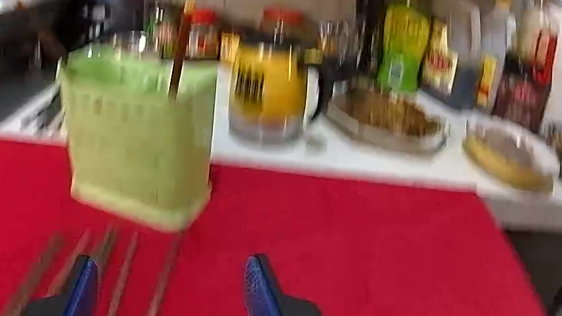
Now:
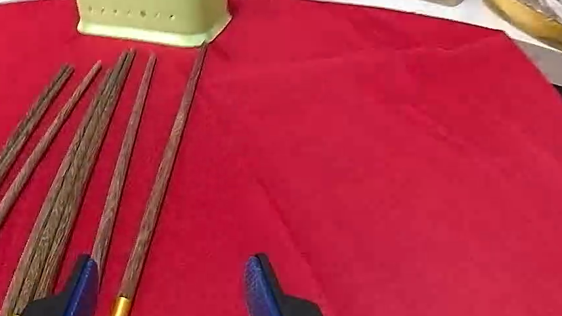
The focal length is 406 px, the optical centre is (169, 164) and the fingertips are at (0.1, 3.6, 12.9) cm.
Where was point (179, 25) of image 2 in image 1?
[162, 205]
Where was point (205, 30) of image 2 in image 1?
[186, 209]
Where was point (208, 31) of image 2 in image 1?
[189, 209]
